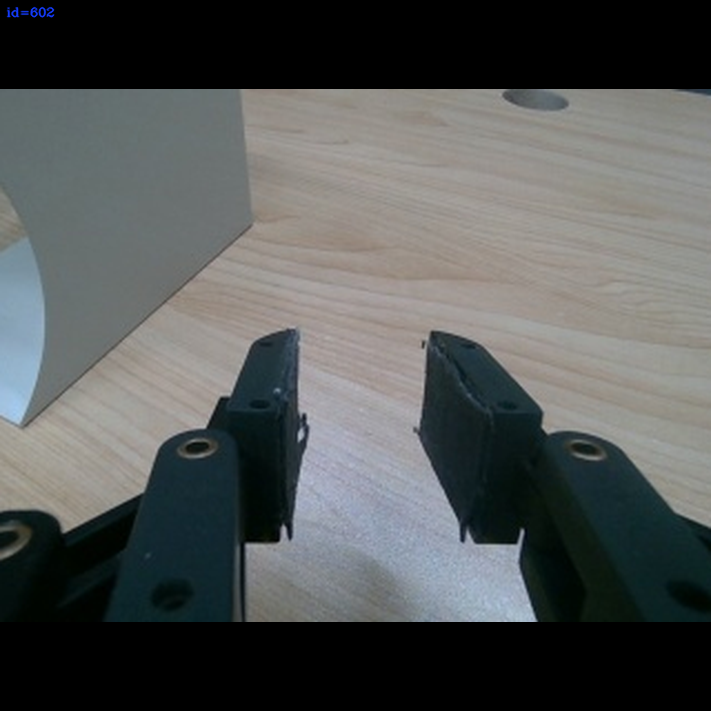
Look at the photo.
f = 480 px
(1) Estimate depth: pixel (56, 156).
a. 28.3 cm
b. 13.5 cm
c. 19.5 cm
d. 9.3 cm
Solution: b
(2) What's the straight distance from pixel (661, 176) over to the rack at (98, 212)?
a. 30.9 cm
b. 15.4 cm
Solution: a
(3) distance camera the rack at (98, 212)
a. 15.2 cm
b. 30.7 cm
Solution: a
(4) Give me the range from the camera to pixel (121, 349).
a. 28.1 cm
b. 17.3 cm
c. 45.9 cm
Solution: b
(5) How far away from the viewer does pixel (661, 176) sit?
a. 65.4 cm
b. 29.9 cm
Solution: b
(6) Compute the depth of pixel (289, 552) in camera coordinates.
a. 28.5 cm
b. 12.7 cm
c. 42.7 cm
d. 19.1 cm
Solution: b
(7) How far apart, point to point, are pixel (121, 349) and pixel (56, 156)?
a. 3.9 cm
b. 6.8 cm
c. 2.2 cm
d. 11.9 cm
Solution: b
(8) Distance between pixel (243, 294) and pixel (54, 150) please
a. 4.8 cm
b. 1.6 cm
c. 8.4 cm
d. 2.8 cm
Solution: c
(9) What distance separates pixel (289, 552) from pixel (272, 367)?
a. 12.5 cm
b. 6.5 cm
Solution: b
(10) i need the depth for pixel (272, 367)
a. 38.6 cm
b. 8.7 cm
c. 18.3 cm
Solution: b
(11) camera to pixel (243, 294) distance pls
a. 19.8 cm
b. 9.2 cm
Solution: a
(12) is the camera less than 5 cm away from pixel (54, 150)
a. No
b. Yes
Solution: a
